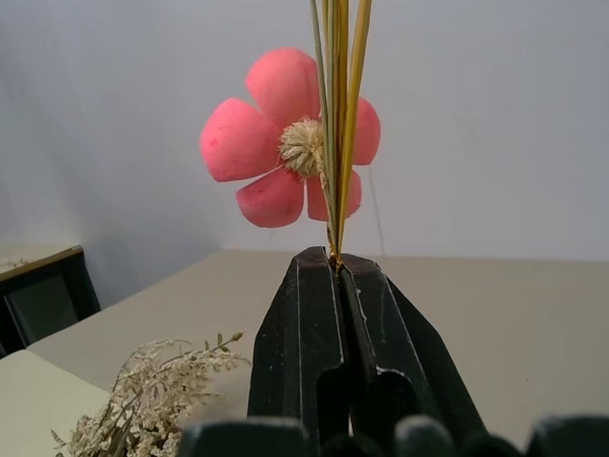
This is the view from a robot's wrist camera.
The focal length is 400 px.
Operator: Let me know whether point 368,108 is farther from the camera than 20 centimetres. Answer yes or no.
Robot: No.
Operator: Let me know whether point 440,64 is farther from the camera than 70 centimetres. Answer yes or no.
Robot: No.
Operator: Let me know whether point 395,310 is farther from the camera than 3 centimetres. Answer yes or no.
Robot: Yes.
Operator: Let me know whether point 187,409 is farther from the camera than 20 centimetres. Answer yes or no.
Robot: Yes.
Operator: Let me know whether point 416,87 is farther from the camera than 110 centimetres. Answer yes or no.
Robot: No.
Operator: Let me know whether point 279,306 is farther from the camera than 5 centimetres. Answer yes or no.
Robot: Yes.
